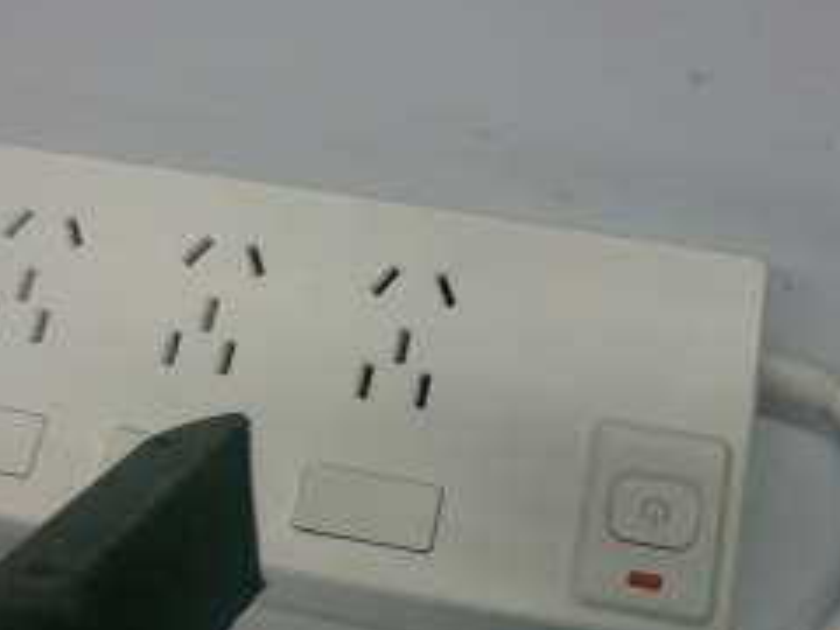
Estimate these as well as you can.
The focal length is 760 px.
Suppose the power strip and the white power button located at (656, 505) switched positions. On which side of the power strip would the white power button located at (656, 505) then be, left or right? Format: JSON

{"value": "left"}

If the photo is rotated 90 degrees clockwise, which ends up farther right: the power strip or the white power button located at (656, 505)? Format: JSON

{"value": "the power strip"}

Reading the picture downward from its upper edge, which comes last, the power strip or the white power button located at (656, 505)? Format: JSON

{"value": "the white power button"}

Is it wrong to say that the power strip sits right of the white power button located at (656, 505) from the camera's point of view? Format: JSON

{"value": "yes"}

